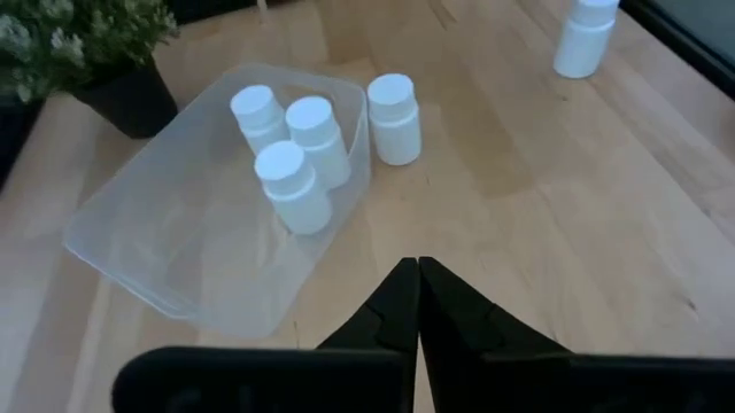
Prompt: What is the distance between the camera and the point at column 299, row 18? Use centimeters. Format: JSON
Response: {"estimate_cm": 50.3}

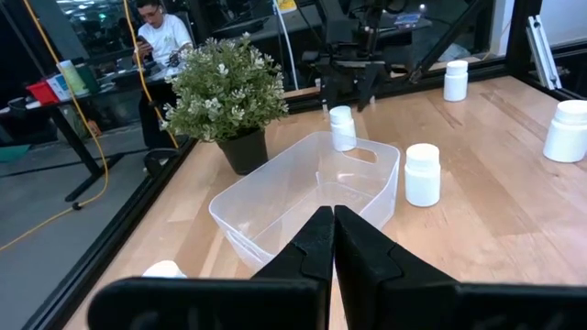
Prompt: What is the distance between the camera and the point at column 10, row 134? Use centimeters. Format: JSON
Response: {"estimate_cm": 343.7}

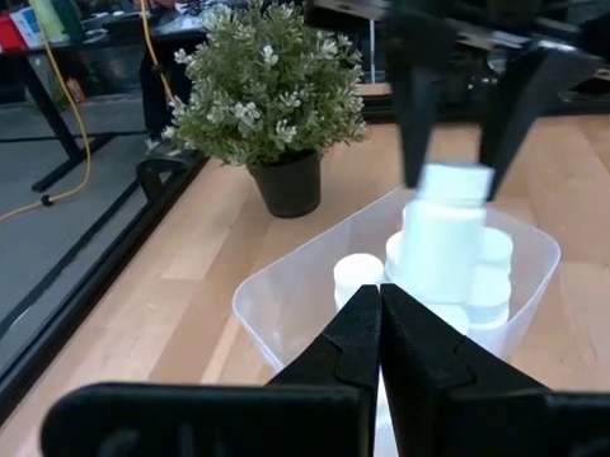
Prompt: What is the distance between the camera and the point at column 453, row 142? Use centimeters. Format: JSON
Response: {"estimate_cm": 55.2}

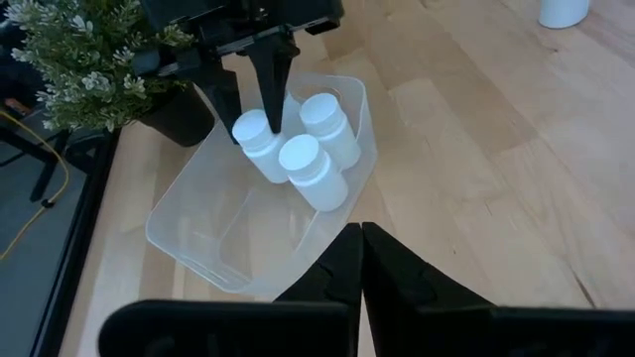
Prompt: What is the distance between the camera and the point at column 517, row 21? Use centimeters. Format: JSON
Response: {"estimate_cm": 34.7}

